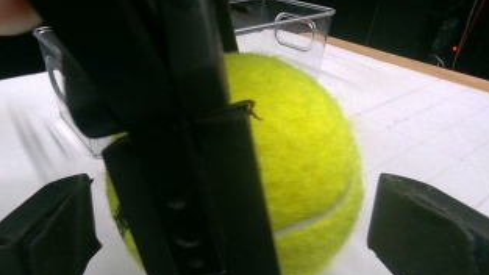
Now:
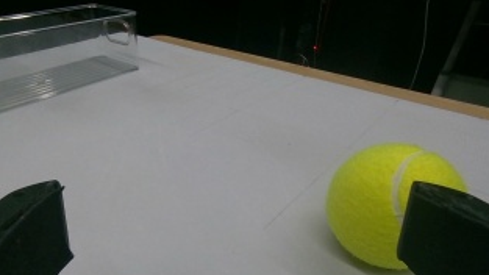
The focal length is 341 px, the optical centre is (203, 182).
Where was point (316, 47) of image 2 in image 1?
[456, 48]
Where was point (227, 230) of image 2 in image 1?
out of view
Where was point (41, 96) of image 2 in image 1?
hidden
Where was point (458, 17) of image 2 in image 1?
out of view
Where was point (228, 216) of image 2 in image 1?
out of view
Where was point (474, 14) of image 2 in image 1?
out of view
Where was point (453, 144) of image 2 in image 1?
out of view
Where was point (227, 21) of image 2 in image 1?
[359, 12]
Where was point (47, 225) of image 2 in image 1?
on the gripper
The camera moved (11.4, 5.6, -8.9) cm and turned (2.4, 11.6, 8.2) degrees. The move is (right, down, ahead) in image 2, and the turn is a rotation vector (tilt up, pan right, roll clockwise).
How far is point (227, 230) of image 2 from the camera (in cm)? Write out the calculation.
In image 1: out of view, so can't triangulate
Depth ≈ 21.1 cm
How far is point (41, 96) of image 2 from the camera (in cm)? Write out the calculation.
In image 1: hidden, so can't triangulate
Depth ≈ 37.9 cm
